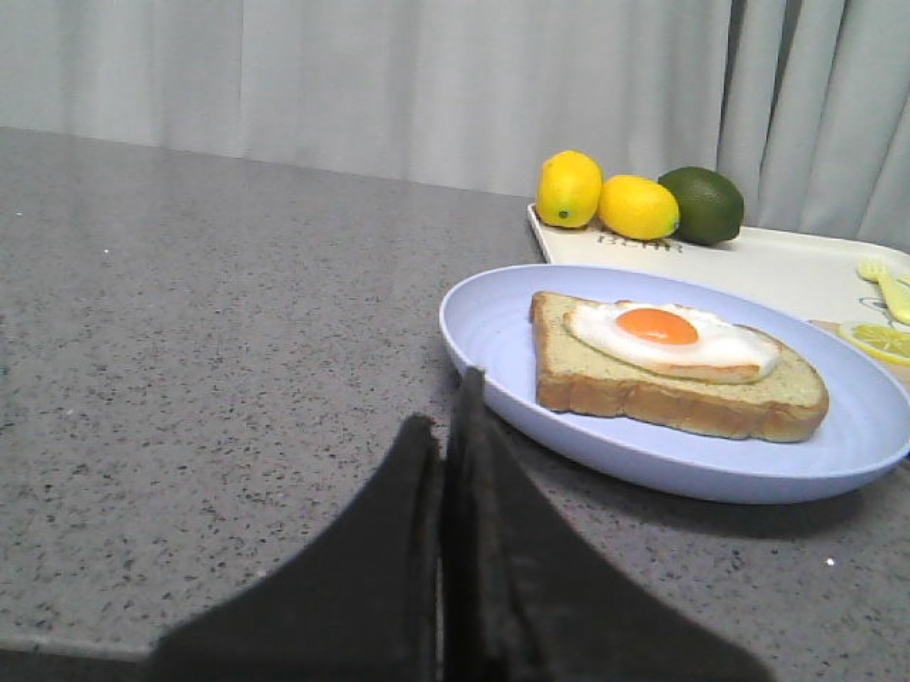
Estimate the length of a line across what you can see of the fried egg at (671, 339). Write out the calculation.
True size ≈ 10.3 cm
Endpoints: (565, 320), (778, 360)
Size in pixels = √((778 − 565)² + (360 − 320)²) = 217 px
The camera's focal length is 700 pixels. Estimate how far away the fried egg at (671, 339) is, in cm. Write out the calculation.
Distance from the camera = focal length × true size ÷ size in pixels = 700 × 10.3 ÷ 217 = 33.2 cm
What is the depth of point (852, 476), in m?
0.256
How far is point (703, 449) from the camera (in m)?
0.310
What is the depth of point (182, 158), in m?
0.735
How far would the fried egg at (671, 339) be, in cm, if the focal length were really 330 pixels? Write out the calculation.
Distance from the camera = focal length × true size ÷ size in pixels = 330 × 10.3 ÷ 217 = 15.7 cm
